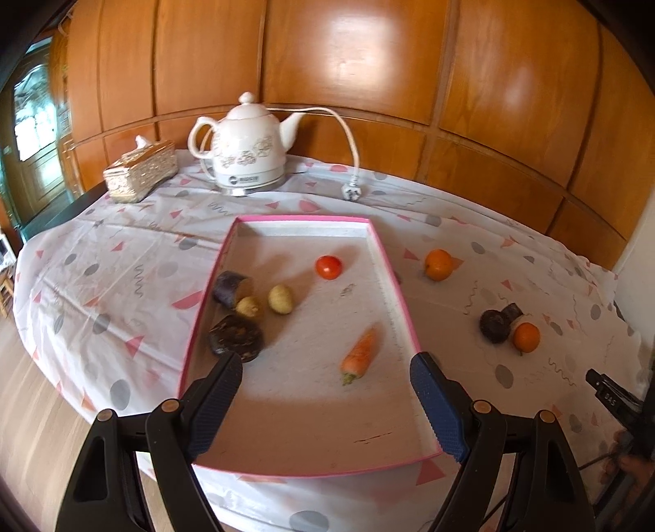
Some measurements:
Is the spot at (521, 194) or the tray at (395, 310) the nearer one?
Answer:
the tray at (395, 310)
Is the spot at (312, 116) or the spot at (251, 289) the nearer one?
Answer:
the spot at (251, 289)
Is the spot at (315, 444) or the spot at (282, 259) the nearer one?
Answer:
the spot at (315, 444)
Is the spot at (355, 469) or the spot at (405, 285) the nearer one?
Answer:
the spot at (355, 469)
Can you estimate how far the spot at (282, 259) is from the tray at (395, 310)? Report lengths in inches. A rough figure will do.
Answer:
about 6 in
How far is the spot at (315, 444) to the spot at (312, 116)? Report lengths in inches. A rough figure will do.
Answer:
about 23 in
